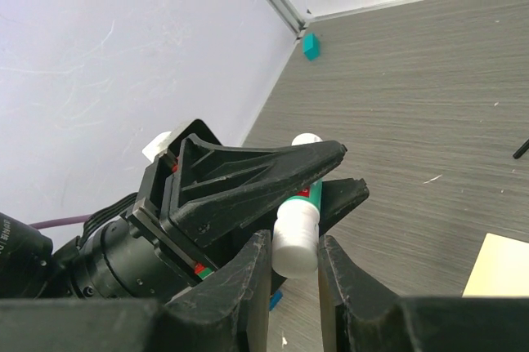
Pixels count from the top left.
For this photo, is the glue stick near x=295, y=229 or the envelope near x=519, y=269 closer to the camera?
the glue stick
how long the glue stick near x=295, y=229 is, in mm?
roughly 38 mm
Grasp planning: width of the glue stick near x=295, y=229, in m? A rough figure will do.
roughly 0.02 m
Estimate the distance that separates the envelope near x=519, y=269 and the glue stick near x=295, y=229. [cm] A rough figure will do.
roughly 31 cm
